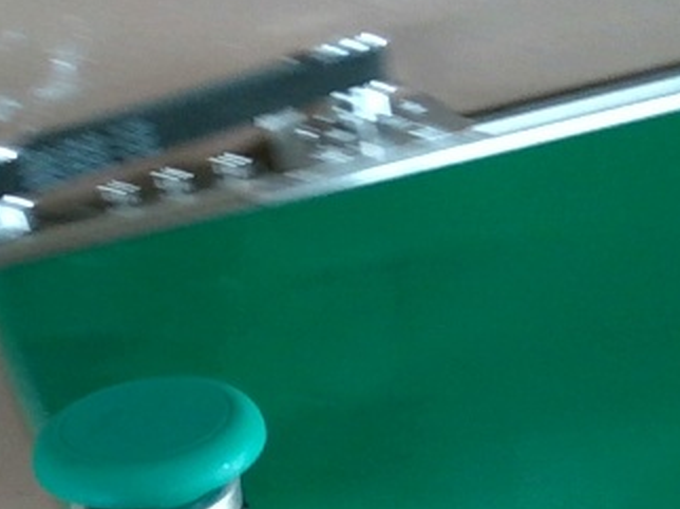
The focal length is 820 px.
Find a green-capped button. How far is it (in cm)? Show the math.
Location: (144, 444)
Edge pixels: (36, 443), (262, 443)
Apparent size = 262 - 36 = 226 px
True size ≈ 3.6 cm
Depth = focal length · true size / apparent size = 820 · 3.6 / 226 = 13.1 cm
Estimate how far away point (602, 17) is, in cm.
25.2
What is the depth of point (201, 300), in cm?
21.0
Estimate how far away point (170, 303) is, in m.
0.210
